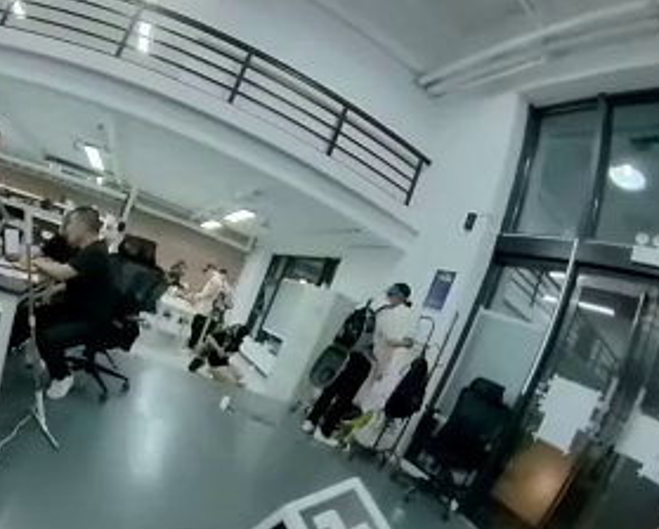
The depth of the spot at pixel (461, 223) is 4.16 metres.
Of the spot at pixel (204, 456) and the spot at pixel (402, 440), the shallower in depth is the spot at pixel (204, 456).
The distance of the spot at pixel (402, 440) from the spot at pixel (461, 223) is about 2.40 metres.
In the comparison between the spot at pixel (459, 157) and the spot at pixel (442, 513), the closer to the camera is the spot at pixel (442, 513).
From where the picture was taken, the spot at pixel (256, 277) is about 5.51 metres away.
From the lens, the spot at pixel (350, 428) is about 3.47 metres away.
